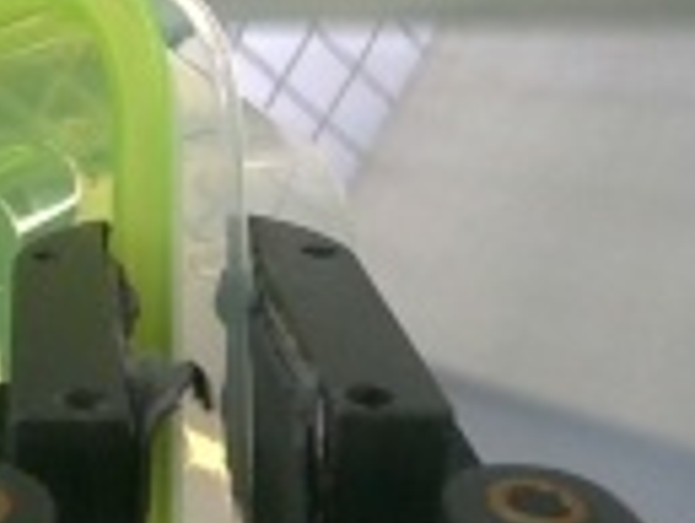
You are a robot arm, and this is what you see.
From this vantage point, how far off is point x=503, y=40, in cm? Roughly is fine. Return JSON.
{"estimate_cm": 45}
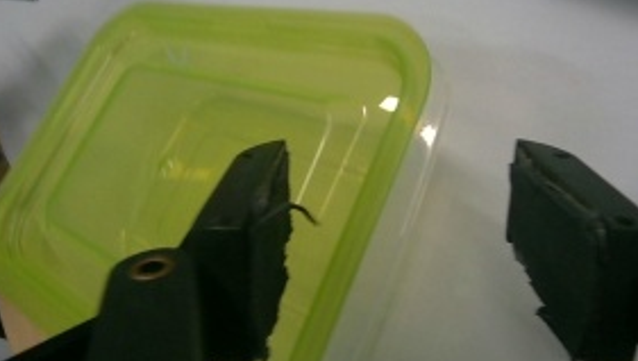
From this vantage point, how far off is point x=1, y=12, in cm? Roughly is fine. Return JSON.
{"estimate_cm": 39}
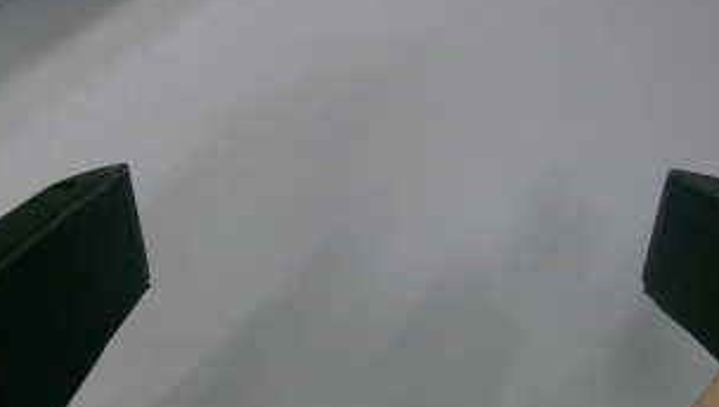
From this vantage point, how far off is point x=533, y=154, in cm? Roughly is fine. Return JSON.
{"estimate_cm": 14}
